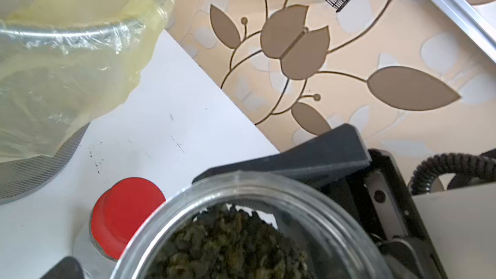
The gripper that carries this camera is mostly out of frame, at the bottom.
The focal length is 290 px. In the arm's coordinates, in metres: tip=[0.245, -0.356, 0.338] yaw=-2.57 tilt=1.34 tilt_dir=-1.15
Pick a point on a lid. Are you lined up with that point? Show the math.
Lid: pixel (128, 204)
Spot straight below the gripper: below the image
Error right in the image ≈ 0.004 m
Error up in the image ≈ 0.114 m
Image right, in the arm's axes = (cos(yaw), sin(yaw)) = (cos(-2.57), sin(-2.57)) = (-0.841, -0.541)
Image up, in the arm's axes = (-sin(yaw), cos(yaw)) = (0.541, -0.841)
Move = error right * image right + error up * image up = 0.004 * (-0.841, -0.541) + 0.114 * (0.541, -0.841) = (0.058, -0.098) m
New position = tip + move = (0.245, -0.356) + (0.058, -0.098) = (0.303, -0.454) m
Length of the move = sqrt(0.058^2 + (-0.098)^2) = 0.114 m
Lined up (within 0.02 m)? 0.114 >= 0.02, so no
